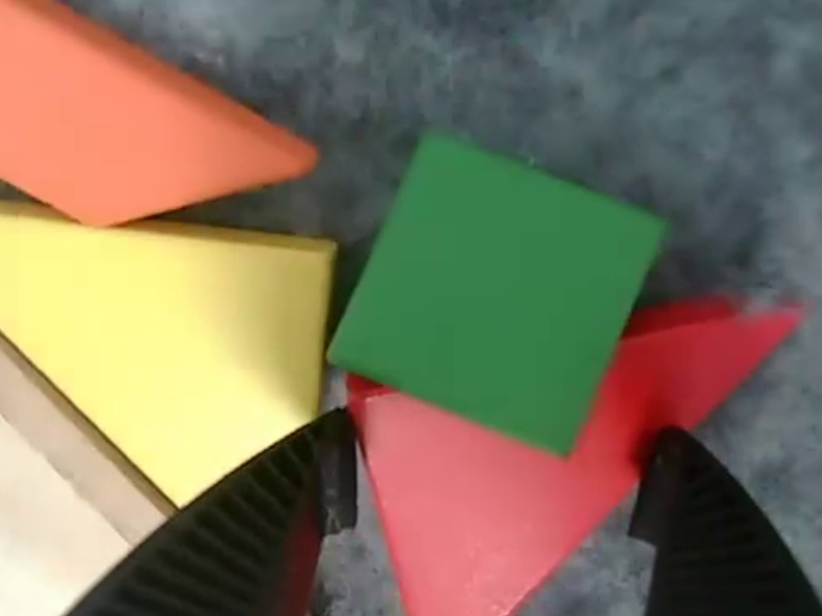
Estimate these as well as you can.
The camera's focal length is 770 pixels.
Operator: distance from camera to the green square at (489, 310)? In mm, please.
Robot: 112 mm
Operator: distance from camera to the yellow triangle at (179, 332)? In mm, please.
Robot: 129 mm
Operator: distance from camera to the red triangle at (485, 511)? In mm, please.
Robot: 133 mm
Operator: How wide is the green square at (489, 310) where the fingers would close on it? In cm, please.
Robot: 3.8 cm
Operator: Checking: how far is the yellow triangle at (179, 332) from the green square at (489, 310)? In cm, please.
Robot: 5.3 cm
